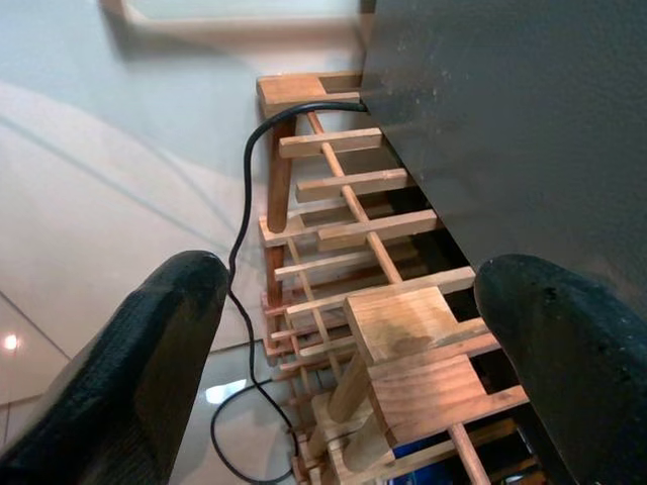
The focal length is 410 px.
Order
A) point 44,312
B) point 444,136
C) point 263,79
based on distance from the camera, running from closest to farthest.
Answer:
point 444,136
point 263,79
point 44,312

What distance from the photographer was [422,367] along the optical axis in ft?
0.594

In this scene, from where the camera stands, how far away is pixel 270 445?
70.1 centimetres

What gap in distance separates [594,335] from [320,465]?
46.9 centimetres

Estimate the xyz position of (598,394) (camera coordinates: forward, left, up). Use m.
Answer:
(0.064, -0.045, -0.025)

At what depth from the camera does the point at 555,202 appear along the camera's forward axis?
0.524 feet

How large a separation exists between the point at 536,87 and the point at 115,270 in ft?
1.503

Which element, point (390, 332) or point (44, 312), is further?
point (44, 312)

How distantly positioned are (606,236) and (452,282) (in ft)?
0.279

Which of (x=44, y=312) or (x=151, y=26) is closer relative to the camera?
(x=151, y=26)

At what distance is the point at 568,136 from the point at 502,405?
0.113 m

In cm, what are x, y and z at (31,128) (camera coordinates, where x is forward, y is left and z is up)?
(31.0, 22.0, 8.6)

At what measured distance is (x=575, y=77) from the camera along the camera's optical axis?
14.0 centimetres

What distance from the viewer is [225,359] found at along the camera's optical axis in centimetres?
77.0

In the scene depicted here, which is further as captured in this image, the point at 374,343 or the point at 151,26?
the point at 151,26

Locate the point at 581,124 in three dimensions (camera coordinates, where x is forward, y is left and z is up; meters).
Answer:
(0.142, -0.094, 0.041)

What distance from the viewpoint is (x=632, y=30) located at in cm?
12.0

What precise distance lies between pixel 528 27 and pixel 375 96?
0.142 m

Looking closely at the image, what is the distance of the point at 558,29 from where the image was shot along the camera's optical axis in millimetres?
142

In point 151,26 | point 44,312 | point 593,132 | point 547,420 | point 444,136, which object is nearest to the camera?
point 547,420

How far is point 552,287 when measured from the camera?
7.5 centimetres

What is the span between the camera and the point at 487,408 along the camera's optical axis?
17.2cm

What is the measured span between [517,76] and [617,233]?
0.073m
